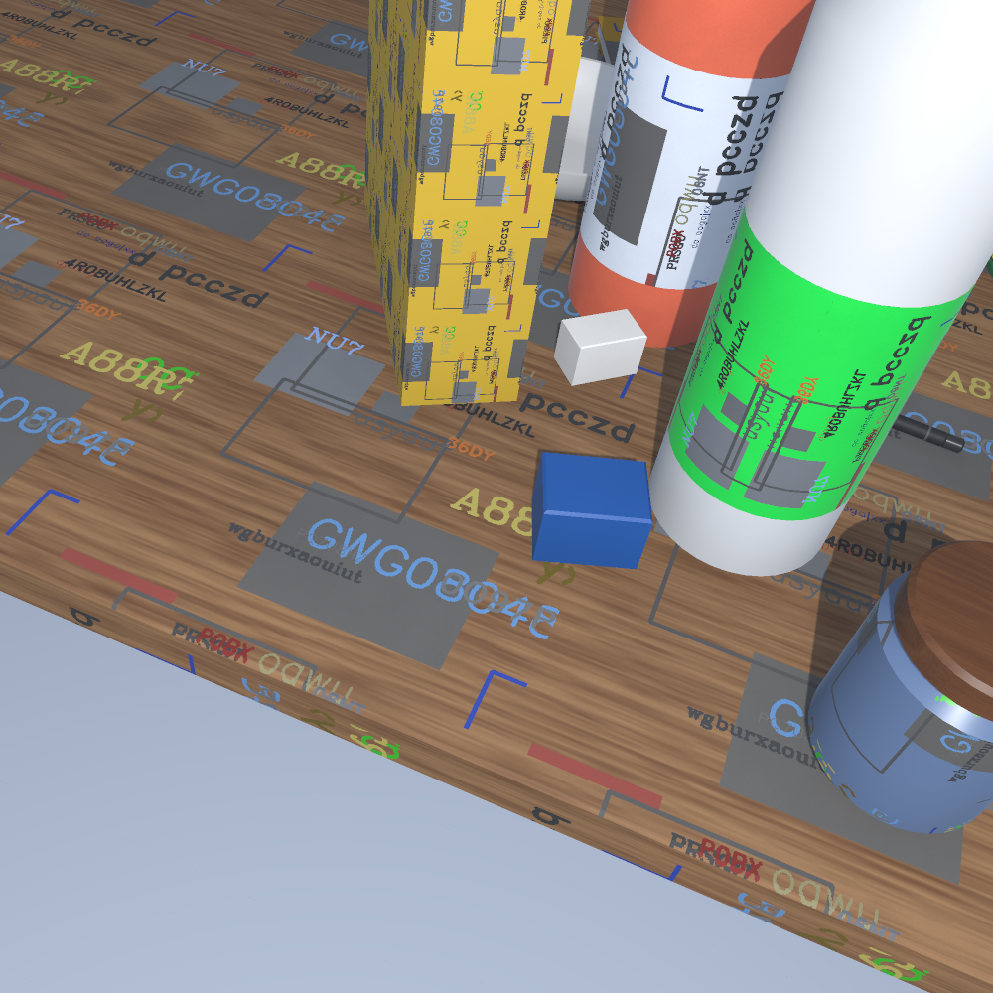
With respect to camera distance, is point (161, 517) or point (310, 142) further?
point (310, 142)

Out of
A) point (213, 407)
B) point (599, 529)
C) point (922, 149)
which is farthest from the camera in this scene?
point (213, 407)

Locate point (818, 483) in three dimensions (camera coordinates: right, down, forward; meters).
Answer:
(0.132, -0.005, 0.416)

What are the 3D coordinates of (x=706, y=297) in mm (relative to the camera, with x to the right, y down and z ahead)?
(113, -107, 546)

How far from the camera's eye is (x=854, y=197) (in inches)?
12.76

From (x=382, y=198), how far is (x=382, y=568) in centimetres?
20.6

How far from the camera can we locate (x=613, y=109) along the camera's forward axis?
19.40 inches

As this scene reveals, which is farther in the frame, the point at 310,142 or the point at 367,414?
the point at 310,142

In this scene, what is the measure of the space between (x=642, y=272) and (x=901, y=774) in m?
0.280

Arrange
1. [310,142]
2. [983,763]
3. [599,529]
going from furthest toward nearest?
[310,142] → [599,529] → [983,763]

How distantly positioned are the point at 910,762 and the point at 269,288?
395 mm

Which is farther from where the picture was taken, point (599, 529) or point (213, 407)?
point (213, 407)

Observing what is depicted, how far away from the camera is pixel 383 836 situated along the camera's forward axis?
3.825 ft

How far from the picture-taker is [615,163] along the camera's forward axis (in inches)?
19.75

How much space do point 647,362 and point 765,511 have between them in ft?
0.491

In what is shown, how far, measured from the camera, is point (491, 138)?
0.403 metres

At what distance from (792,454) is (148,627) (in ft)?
0.882

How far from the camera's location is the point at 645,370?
0.548m

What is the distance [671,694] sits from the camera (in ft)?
1.365

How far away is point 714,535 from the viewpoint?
0.451 meters

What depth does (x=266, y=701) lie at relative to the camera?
1.374ft

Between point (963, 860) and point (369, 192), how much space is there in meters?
0.450

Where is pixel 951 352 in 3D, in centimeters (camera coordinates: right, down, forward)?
(26.6, -8.4, 59.2)
